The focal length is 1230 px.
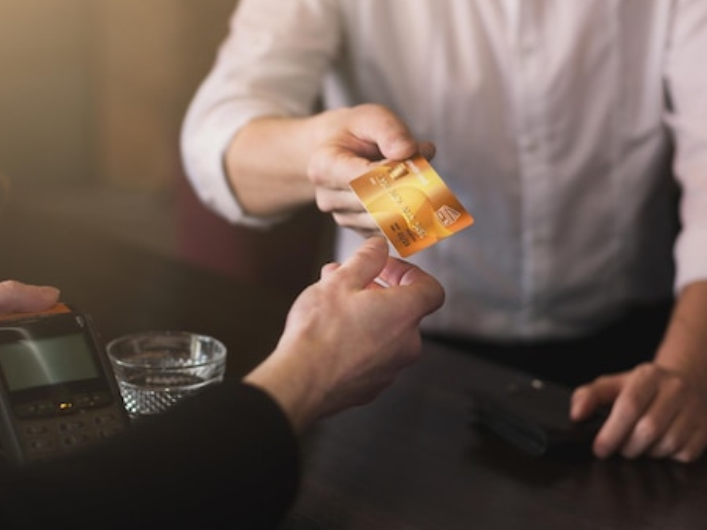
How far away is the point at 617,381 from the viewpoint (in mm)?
1255

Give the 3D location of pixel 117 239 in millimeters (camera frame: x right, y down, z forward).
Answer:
(-340, -37, 1769)

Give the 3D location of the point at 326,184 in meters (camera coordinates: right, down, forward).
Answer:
(-0.03, -0.08, 1.20)

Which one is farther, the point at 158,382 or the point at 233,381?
the point at 158,382

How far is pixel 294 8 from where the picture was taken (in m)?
1.68

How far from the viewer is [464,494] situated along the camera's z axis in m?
1.06

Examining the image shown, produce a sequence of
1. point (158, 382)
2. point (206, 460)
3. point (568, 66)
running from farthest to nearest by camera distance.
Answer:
point (568, 66) → point (158, 382) → point (206, 460)

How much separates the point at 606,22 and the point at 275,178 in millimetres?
563

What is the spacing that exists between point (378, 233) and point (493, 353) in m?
0.65

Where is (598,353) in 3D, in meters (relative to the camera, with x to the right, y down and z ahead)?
(0.36, 0.13, 1.83)

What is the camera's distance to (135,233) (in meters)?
4.23

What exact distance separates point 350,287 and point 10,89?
384 cm

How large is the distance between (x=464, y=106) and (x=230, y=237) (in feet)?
2.70

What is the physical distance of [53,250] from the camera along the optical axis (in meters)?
1.67

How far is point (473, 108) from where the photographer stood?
1.74 metres

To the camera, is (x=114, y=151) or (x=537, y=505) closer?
(x=537, y=505)

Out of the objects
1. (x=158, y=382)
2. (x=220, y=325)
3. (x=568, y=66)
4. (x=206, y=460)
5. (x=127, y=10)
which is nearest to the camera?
(x=206, y=460)

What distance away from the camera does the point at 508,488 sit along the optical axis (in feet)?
3.54

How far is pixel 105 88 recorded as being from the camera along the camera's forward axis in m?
4.73

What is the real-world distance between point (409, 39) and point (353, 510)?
0.91 meters

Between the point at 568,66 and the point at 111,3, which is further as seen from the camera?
the point at 111,3

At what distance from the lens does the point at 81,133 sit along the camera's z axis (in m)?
4.76

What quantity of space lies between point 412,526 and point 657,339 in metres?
0.96
